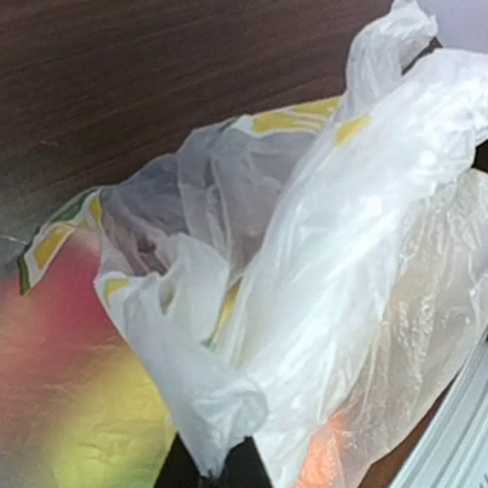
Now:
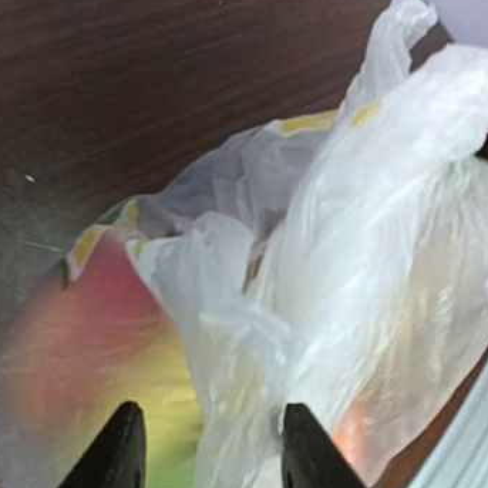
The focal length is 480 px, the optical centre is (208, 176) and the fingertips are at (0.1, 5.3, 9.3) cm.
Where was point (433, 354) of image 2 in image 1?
[414, 364]
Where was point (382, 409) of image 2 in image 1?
[361, 420]
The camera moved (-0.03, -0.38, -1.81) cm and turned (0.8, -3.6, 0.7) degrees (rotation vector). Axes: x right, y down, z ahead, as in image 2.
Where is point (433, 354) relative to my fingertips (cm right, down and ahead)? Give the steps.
Match in image 1: (414, 364)
Lens distortion: too large to triangulate
Depth ≈ 18.1 cm
Right of the camera ≈ 9.6 cm
Down from the camera ≈ 7.6 cm
Offset = (right, down, depth) − fingertips = (9.6, 7.6, 18.1) − (0.1, 5.3, 9.3) = (9.5, 2.3, 8.8) cm
Would closing now pinch that exact spot? no
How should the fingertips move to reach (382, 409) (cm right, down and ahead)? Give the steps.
Match in image 1: (361, 420)
Lens distortion: too large to triangulate
Depth ≈ 19.4 cm
Right of the camera ≈ 8.0 cm
Down from the camera ≈ 10.7 cm
Offset = (right, down, depth) − fingertips = (8.0, 10.7, 19.4) − (0.1, 5.3, 9.3) = (7.9, 5.4, 10.1) cm
Would closing now pinch that exact spot? no
